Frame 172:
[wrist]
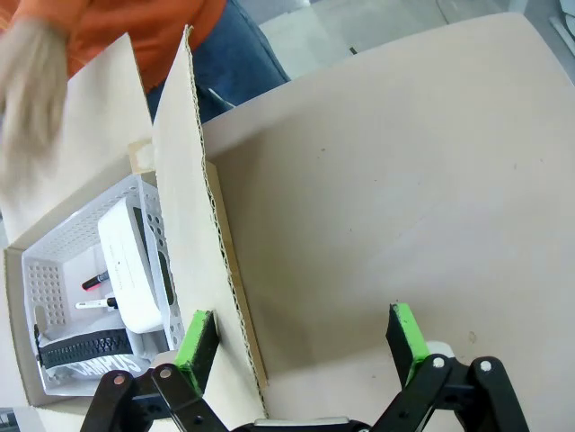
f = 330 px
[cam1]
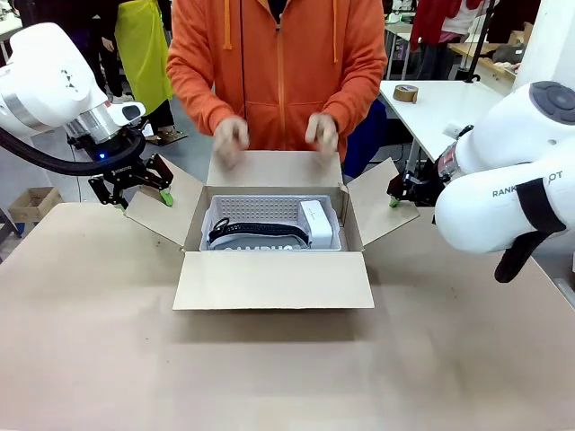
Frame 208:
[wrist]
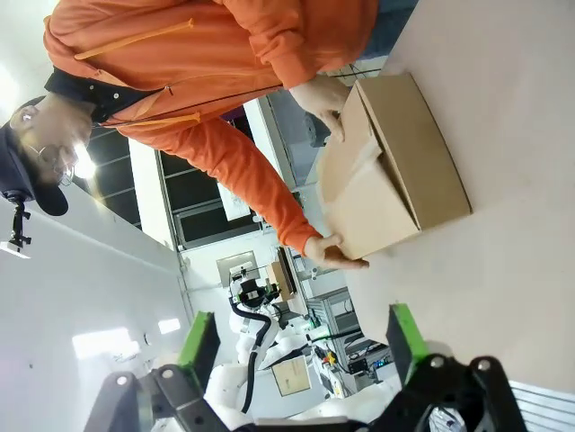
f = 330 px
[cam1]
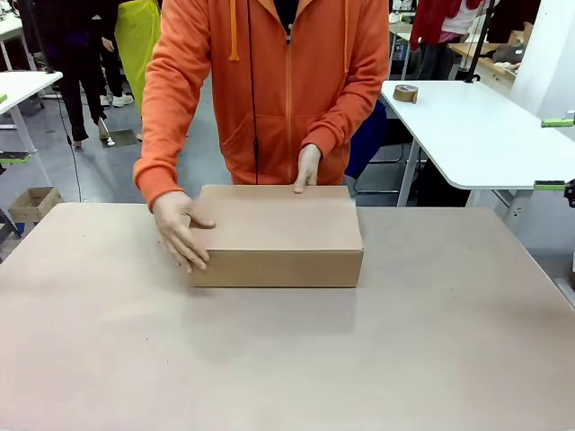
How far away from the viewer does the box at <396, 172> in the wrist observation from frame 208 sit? 0.433 meters
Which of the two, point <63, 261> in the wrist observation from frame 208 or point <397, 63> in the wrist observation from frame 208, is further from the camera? point <63, 261> in the wrist observation from frame 208
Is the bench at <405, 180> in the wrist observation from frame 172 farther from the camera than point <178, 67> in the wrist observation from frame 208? nope
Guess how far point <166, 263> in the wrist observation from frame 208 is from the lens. 4.883 meters
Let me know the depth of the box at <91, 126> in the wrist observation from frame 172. 0.288 meters
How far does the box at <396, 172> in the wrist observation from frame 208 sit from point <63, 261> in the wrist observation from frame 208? 2.823 meters
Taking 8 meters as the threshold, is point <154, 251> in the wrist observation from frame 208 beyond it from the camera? nope
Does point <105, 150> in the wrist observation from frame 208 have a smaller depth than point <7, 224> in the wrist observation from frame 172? nope
